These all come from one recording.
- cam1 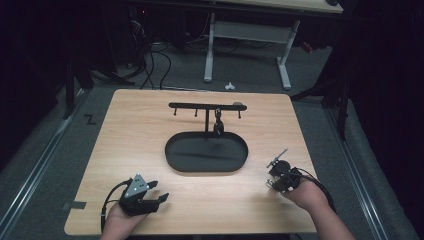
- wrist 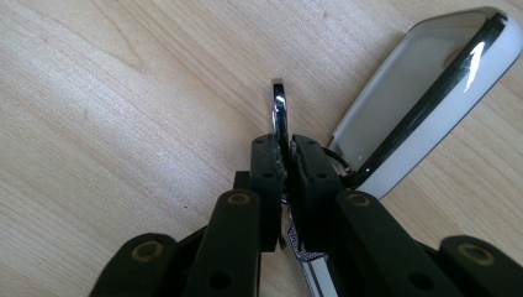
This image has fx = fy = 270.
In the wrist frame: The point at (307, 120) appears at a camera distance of 11.3 centimetres.
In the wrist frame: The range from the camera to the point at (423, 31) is 10.0 centimetres.
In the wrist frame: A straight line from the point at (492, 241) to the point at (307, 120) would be 10.8 centimetres long.
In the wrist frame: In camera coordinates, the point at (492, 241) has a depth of 12.7 centimetres.
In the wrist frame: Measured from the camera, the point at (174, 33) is 10.4 centimetres away.
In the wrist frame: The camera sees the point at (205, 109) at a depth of 11.0 centimetres.
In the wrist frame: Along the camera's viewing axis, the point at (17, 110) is 10.6 centimetres out.
